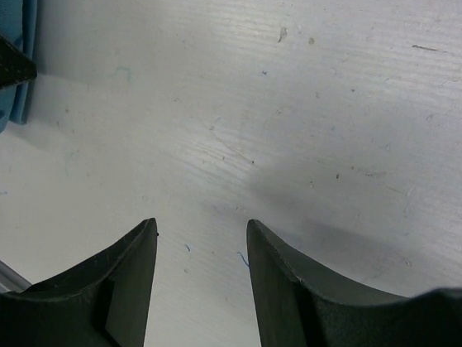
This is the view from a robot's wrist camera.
To grasp the blue towel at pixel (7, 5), the jaws have to slide left.
In the gripper's forward direction, the gap from the tips to the blue towel measures 15 cm.
